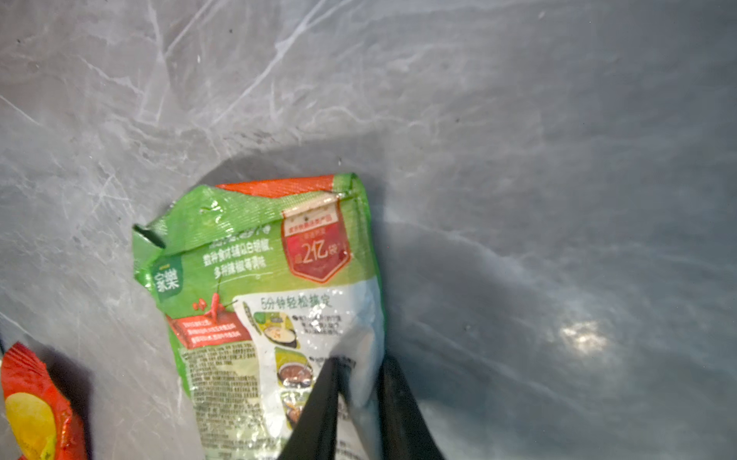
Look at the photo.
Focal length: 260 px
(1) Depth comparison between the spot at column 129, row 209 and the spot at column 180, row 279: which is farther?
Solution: The spot at column 129, row 209 is further.
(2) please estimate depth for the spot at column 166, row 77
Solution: 113 mm, roughly.
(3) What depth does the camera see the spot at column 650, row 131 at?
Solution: Estimated at 67 mm.
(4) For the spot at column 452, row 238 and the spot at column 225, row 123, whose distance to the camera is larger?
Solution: The spot at column 225, row 123 is further away.
